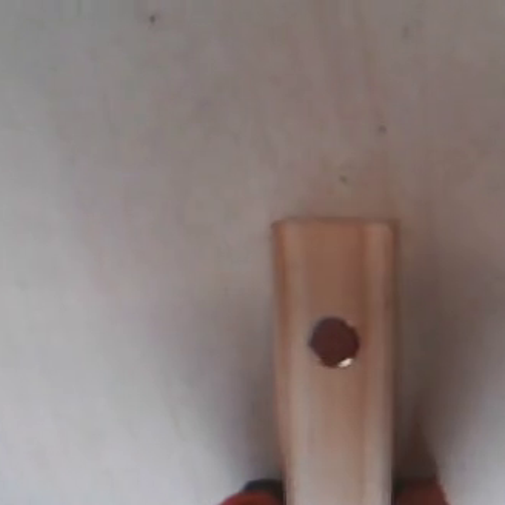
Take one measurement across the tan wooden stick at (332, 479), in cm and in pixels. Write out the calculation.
Physical size ≈ 1.6 cm
Opposite edges: (287, 479), (390, 479)
Size in pixels = 390 − 287 = 103 px
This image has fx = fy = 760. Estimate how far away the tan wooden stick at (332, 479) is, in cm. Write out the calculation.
Depth = focal length × physical size ÷ size in pixels = 760 × 1.6 ÷ 103 = 11.8 cm
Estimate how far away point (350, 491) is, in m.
0.113
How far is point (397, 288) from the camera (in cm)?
11.6
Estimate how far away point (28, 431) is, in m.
0.135
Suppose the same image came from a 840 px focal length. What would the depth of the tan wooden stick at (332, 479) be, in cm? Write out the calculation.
Depth = focal length × physical size ÷ size in pixels = 840 × 1.6 ÷ 103 = 13.0 cm
